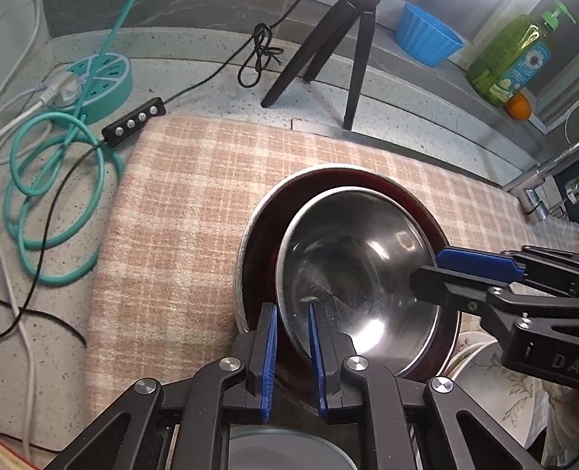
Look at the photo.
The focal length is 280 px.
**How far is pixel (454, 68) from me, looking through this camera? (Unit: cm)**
38.9

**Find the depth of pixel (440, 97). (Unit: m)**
0.371

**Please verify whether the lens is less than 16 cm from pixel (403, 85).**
No.

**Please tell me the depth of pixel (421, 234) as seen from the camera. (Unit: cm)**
16.2

